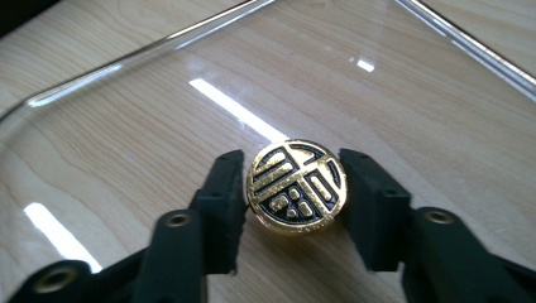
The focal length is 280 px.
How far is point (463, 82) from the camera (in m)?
0.136
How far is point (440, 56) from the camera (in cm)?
14.5
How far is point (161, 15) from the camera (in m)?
0.187
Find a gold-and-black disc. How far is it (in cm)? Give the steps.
Location: (296, 177)
Edge pixels: (247, 187), (345, 187)
Size in pixels = 345 − 247 = 98 px
Real size ≈ 2.7 cm
Distance from the camera = focal length × real size / size in pixels = 280 × 2.7 / 98 = 7.7 cm
